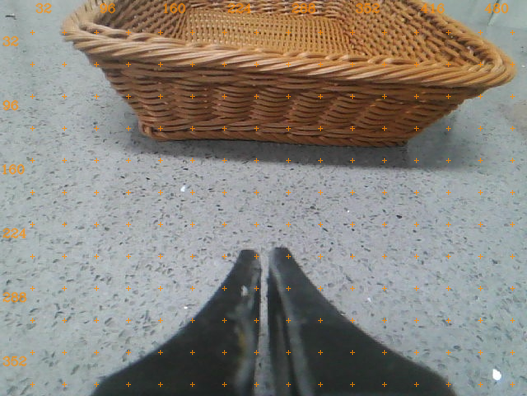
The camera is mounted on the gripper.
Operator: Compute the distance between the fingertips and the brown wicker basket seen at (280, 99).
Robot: 13.3 cm
